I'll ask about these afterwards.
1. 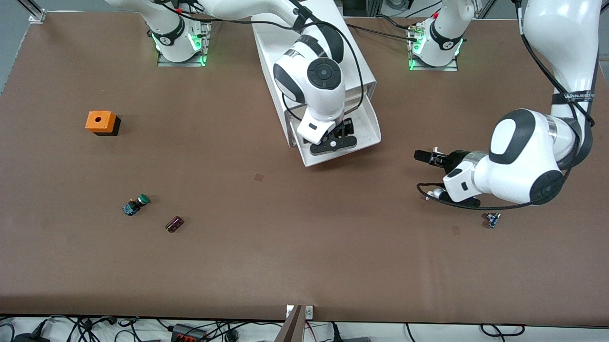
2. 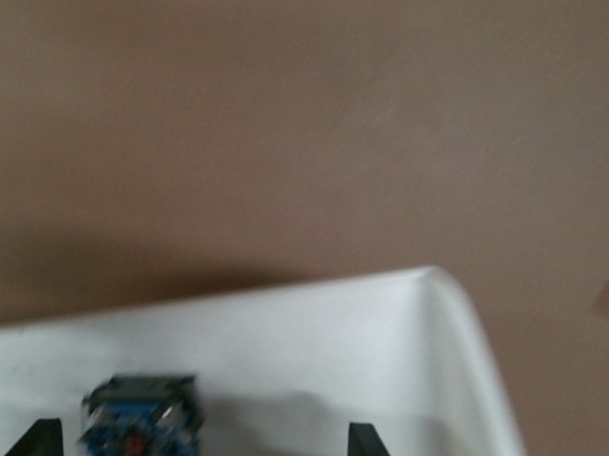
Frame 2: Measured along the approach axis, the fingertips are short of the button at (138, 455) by 5 cm.
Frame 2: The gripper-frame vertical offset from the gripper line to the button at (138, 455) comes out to 4 cm down.
